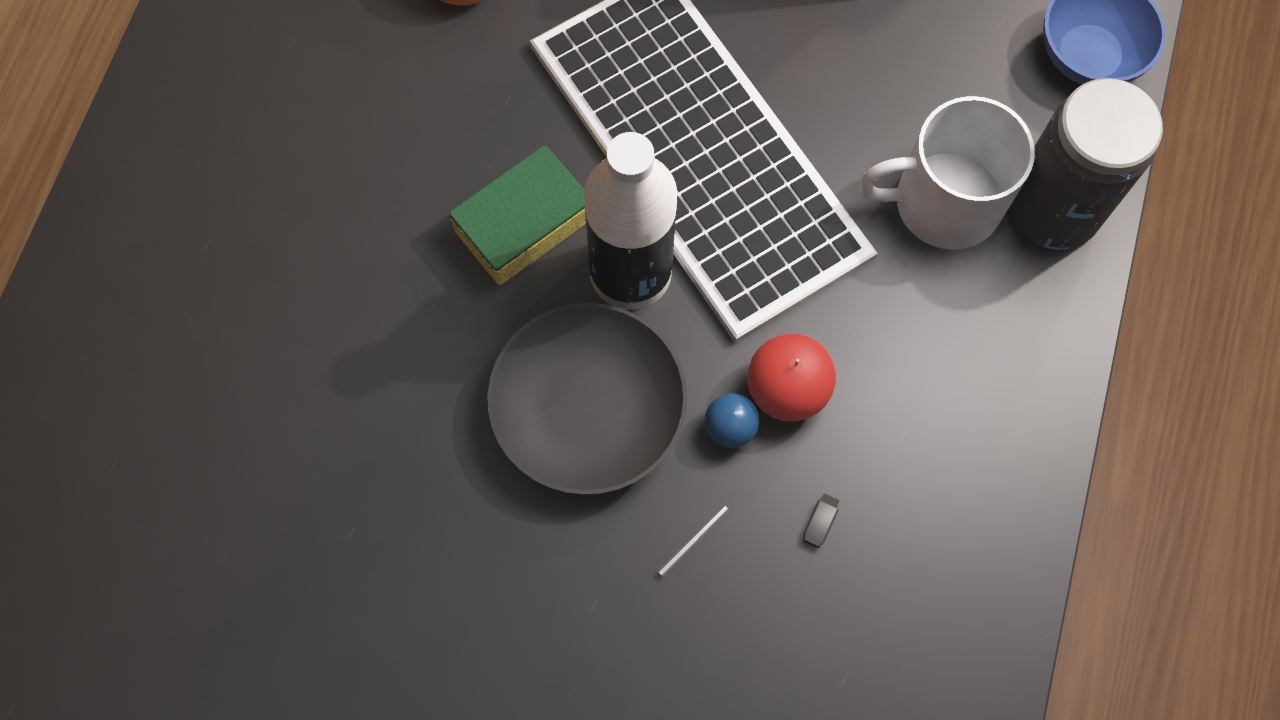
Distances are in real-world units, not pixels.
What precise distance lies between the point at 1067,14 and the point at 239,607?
79.2 centimetres

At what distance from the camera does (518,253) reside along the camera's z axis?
3.412 ft

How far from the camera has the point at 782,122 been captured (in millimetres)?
1114

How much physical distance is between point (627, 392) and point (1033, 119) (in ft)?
1.307

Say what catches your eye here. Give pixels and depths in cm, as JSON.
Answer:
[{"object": "sponge", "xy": [520, 214], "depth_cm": 104.9}, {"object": "bowl", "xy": [1103, 38], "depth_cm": 113.5}]

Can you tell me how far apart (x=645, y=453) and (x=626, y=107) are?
281mm

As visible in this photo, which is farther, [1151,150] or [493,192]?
[493,192]

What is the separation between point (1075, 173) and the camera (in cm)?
96.6

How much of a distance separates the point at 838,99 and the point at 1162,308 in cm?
101.5

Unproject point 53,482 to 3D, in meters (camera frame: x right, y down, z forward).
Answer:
(-0.429, 0.090, 1.018)

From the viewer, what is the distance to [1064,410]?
1.040 metres

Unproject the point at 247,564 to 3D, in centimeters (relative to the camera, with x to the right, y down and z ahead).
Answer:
(-28.2, 14.7, 100.0)

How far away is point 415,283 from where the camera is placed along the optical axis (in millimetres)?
1069

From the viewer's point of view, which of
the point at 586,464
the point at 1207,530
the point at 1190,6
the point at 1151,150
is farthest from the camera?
the point at 1190,6

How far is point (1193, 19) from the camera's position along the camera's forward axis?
209.5 centimetres

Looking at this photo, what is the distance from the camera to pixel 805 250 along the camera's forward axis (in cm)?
106.4

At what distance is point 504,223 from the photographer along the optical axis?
3.434 feet

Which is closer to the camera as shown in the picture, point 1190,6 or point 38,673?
point 38,673
